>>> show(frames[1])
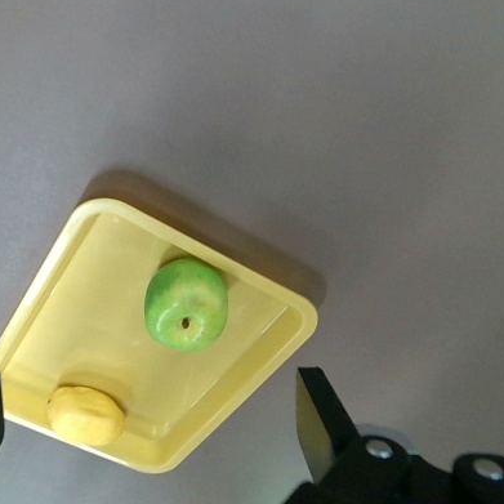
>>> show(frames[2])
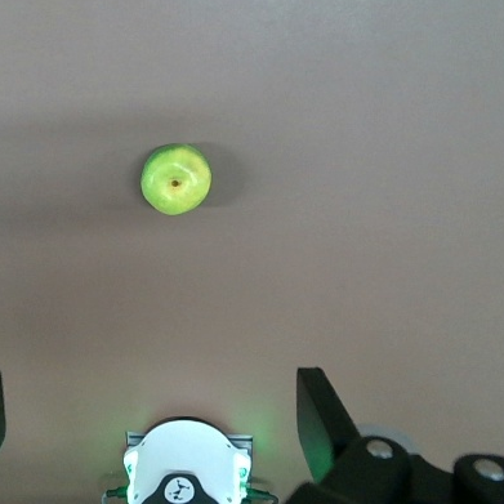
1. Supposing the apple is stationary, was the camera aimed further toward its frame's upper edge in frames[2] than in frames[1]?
No.
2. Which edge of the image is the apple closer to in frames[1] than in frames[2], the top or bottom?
Bottom.
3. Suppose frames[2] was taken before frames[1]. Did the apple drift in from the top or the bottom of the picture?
The top.
